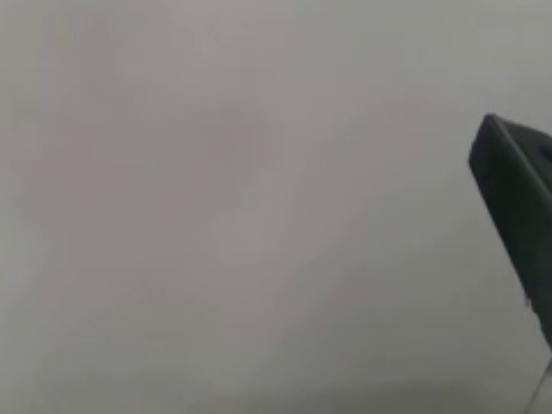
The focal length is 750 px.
<question>How far away does the spot at [270, 37] sit from the point where this was shot, in inches? Answer in JSON.</question>
<answer>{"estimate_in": 12}</answer>
<question>What is the distance between the camera and the spot at [290, 3], in inches? Answer in JSON.</question>
<answer>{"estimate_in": 12}</answer>
<question>Please identify which of the spot at [233, 90] and the spot at [523, 408] is nearest the camera. Answer in JSON.</question>
<answer>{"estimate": "spot at [233, 90]"}</answer>
<question>Work out how far the spot at [37, 210] is from the camera's viewpoint. Answer in inches. Answer in JSON.</question>
<answer>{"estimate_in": 14}</answer>
<question>how far away is the spot at [194, 65] from the camera in this shot
Answer in inches. Answer in JSON.</question>
<answer>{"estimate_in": 12}</answer>
<question>depth from camera for the spot at [410, 77]
Answer in inches. Answer in JSON.</question>
<answer>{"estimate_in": 13}</answer>
<question>Tell me how far it is between the spot at [410, 77] and the spot at [37, 210]. Answer in inches. Answer in JSON.</question>
<answer>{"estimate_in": 7}</answer>
